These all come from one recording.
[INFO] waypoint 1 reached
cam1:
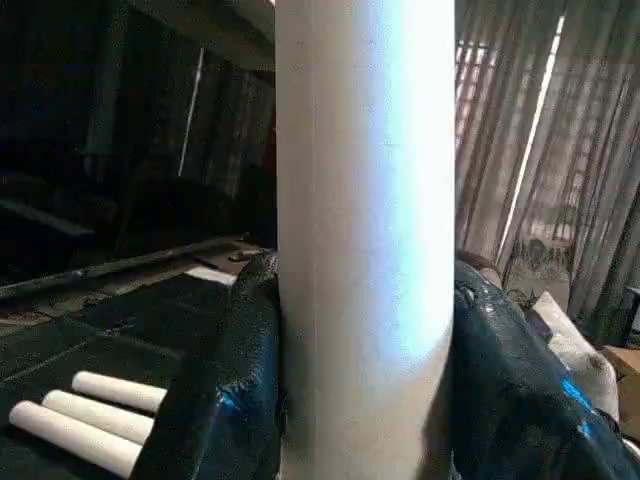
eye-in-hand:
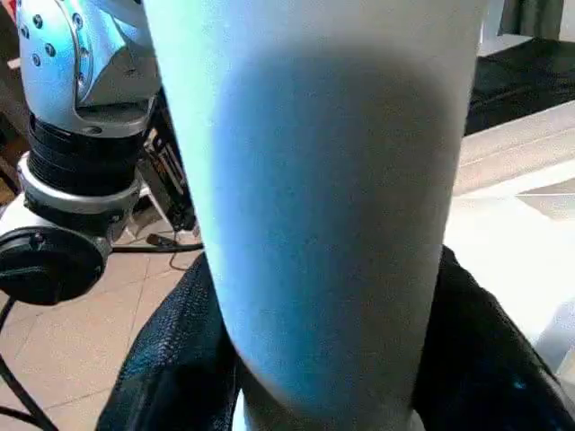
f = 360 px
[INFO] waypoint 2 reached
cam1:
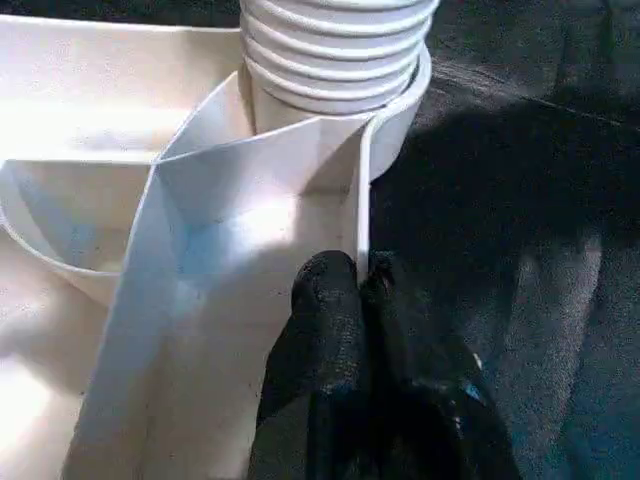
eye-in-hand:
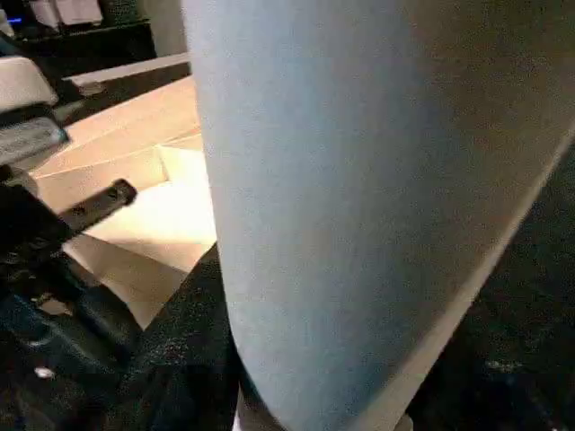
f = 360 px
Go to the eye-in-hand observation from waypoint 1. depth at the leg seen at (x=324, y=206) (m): 0.047
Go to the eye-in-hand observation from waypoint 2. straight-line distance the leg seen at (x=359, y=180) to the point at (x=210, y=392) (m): 0.051
